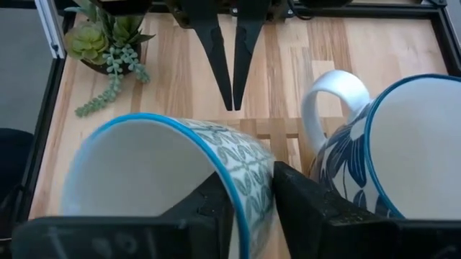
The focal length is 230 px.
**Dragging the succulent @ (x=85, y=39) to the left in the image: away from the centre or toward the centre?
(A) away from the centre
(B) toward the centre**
A

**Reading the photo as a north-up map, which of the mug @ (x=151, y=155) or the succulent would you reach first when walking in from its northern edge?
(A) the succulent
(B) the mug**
A

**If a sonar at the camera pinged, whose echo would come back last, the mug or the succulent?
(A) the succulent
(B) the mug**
A

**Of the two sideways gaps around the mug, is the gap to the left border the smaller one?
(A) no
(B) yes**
B

